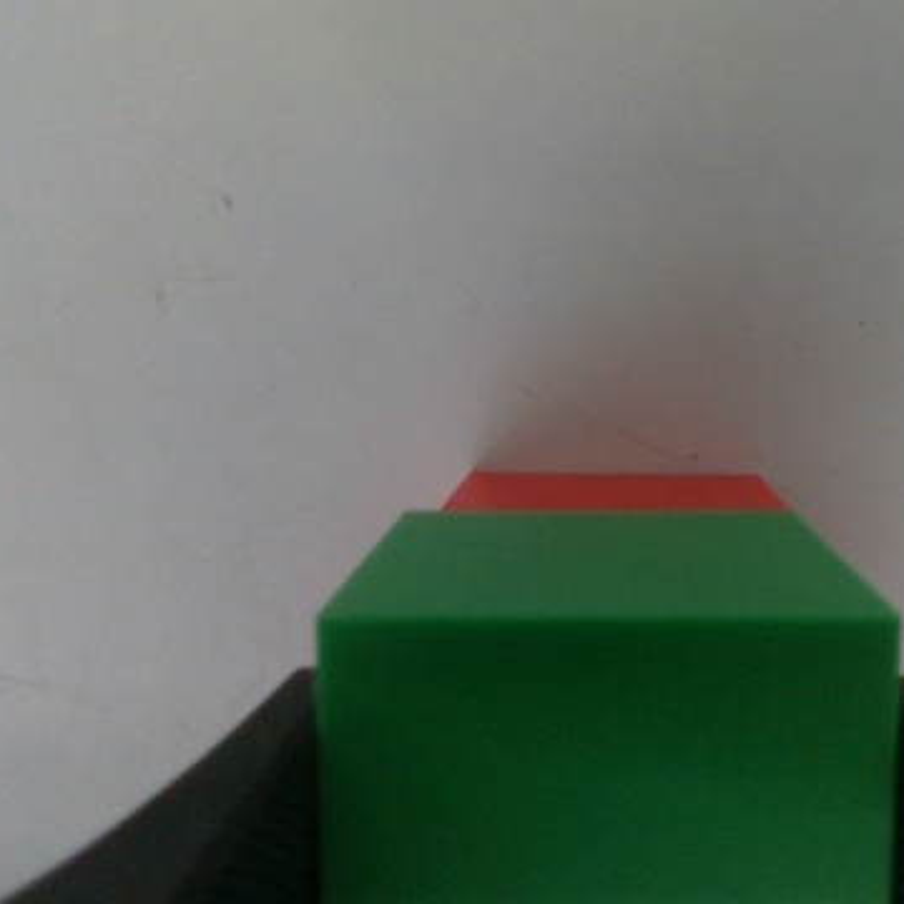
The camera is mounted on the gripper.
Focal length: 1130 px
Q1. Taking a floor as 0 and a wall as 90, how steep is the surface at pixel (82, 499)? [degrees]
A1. 0°

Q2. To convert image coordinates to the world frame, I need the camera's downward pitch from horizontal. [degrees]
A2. 80°

